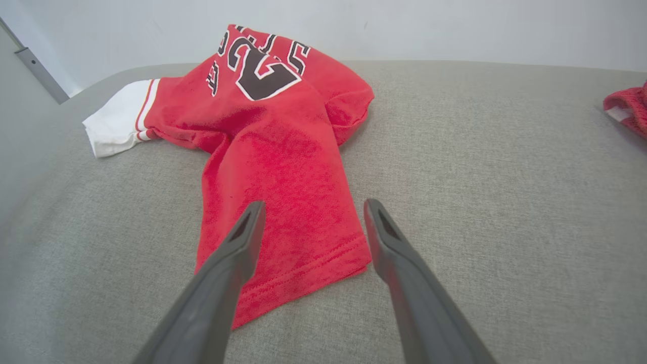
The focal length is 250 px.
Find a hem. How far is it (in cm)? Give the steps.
Pixel: (304, 267)
Edge pixels: (292, 270), (304, 296)
Size in the image = sqrt((304 - 292)^2 + (296 - 270)^2) = 29 px
Actual size ≈ 1.7 cm
Depth = focal length * actual size / size in the image = 250 * 1.7 / 29 = 14.7 cm
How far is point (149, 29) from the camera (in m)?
0.675
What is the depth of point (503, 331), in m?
0.130
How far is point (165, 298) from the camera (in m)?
0.166
